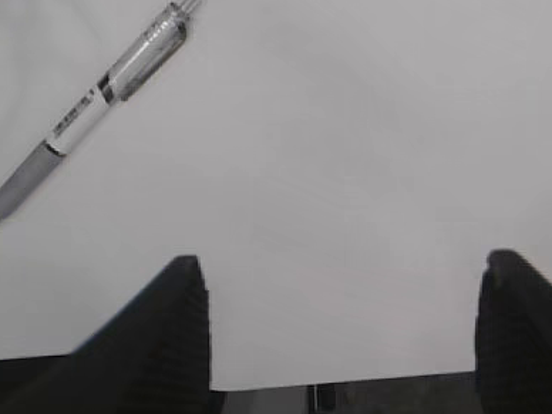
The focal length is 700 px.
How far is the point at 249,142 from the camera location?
1.077ft

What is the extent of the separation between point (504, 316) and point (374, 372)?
0.25 meters

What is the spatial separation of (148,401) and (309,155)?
0.24 m

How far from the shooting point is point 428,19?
31.2 centimetres

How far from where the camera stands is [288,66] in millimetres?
320

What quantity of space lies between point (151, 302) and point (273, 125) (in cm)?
22.9

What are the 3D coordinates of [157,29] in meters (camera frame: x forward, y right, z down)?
(0.311, -0.053, -0.079)

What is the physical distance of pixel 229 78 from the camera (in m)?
0.32

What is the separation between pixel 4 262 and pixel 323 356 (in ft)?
0.51

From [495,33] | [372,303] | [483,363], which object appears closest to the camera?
[483,363]

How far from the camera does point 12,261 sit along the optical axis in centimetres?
34.5

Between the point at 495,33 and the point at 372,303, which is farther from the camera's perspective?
the point at 372,303

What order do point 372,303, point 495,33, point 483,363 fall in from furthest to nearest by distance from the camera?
point 372,303 > point 495,33 > point 483,363

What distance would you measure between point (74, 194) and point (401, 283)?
159mm

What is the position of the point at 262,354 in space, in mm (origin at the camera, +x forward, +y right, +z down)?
(349, -6, 70)

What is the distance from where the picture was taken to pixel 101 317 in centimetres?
34.9

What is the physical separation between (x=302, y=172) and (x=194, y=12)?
0.293ft

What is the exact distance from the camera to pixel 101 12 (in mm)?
320

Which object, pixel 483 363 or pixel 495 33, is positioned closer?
pixel 483 363

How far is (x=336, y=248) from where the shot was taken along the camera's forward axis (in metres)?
0.34

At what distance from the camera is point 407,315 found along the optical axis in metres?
0.34

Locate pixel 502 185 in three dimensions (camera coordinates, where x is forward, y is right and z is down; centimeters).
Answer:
(32.6, 10.8, -1.0)

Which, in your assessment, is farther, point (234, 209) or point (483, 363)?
point (234, 209)
